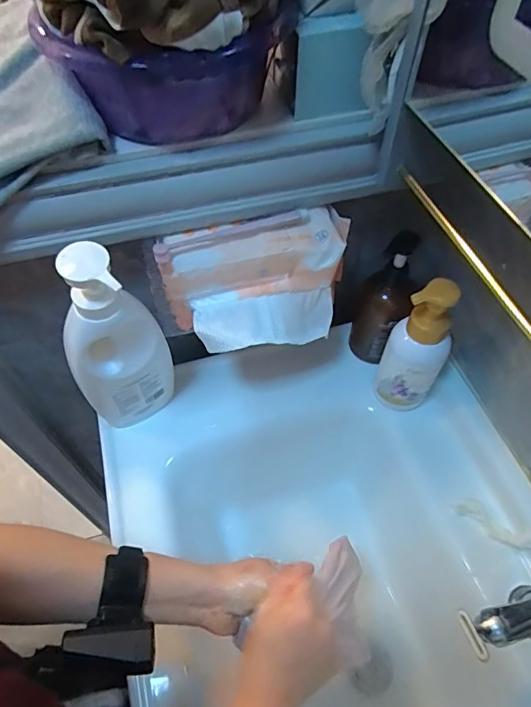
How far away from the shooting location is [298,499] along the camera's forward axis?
2.226 ft

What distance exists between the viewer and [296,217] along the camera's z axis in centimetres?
56.1

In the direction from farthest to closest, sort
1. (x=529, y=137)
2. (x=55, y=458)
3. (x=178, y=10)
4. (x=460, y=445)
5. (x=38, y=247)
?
(x=55, y=458)
(x=460, y=445)
(x=529, y=137)
(x=38, y=247)
(x=178, y=10)

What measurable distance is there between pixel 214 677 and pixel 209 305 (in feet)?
1.38

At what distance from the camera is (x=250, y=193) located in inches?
21.17

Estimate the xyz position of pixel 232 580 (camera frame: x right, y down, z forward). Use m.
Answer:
(-0.030, 0.203, 0.393)

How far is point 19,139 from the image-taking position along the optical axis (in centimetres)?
43.9

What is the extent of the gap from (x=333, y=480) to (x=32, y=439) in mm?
519

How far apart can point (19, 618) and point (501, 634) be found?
0.41 meters

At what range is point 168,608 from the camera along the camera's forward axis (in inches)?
14.91

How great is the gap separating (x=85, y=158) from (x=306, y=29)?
0.24 meters

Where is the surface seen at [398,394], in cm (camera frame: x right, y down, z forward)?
(17.8, 5.7, 61.6)

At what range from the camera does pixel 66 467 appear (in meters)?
0.83

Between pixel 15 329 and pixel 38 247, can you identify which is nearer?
pixel 38 247

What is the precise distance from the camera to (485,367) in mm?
589

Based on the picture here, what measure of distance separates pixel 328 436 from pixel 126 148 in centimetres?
45.3

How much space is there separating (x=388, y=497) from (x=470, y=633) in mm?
196

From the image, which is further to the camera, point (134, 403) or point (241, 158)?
point (134, 403)

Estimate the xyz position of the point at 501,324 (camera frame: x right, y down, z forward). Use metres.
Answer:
(0.271, -0.031, 0.537)

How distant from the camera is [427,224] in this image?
2.111ft

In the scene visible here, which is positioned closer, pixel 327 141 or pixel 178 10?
pixel 178 10

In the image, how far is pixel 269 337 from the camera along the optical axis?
0.55 meters

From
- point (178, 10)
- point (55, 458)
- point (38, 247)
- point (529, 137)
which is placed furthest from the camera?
point (55, 458)
